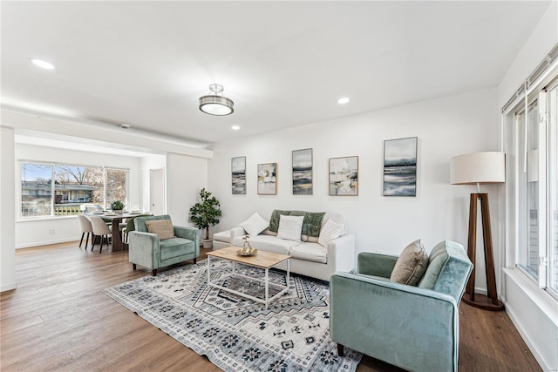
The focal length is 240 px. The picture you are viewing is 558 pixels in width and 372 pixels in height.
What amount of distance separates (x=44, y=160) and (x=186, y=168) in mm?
3661

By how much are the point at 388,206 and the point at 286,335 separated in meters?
2.38

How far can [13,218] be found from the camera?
325cm

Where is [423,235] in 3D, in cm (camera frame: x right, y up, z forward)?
(200, -69, 330)

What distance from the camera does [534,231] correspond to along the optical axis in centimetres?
217

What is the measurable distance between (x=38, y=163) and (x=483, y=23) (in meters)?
8.52

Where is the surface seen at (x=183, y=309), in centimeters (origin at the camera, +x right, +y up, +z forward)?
(-104, -135, 259)

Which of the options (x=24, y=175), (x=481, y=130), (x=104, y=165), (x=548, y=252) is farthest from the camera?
(x=104, y=165)

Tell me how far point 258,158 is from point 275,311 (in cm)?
326

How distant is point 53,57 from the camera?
2182 millimetres

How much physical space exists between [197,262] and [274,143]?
107 inches

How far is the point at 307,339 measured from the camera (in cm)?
208

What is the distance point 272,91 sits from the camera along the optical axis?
3.00 m

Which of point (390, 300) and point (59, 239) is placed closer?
point (390, 300)

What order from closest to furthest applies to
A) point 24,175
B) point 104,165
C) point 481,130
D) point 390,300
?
1. point 390,300
2. point 481,130
3. point 24,175
4. point 104,165

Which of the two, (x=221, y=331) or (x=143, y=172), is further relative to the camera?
(x=143, y=172)

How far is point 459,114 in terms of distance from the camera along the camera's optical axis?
3.09 meters

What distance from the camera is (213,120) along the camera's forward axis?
4.21 meters

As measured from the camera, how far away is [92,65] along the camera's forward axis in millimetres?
2336

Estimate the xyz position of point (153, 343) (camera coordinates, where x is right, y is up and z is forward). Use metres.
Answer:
(-1.07, -1.35, 2.04)

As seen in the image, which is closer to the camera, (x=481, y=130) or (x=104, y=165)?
(x=481, y=130)

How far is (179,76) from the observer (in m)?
2.56

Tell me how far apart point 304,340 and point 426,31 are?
2724 millimetres
